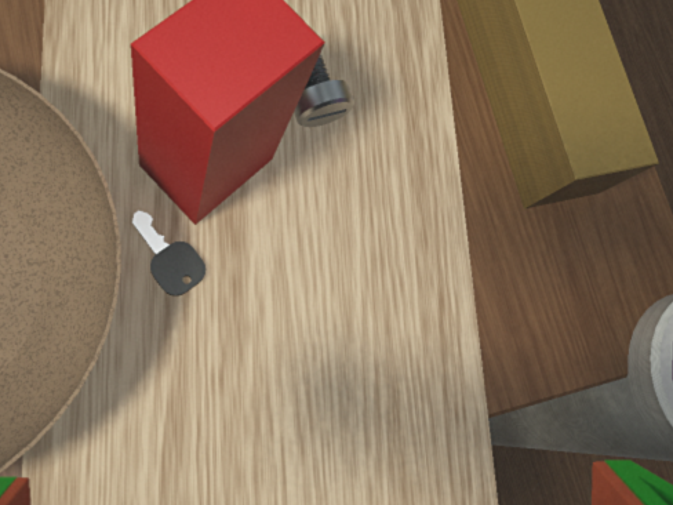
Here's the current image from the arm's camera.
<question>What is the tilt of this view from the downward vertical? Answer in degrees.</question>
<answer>19</answer>
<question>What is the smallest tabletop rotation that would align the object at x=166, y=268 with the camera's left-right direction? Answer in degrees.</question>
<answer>51</answer>
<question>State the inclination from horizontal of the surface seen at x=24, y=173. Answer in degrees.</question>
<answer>46</answer>
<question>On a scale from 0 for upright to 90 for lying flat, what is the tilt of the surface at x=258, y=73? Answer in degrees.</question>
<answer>90</answer>
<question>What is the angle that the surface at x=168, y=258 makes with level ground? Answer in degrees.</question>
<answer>0</answer>
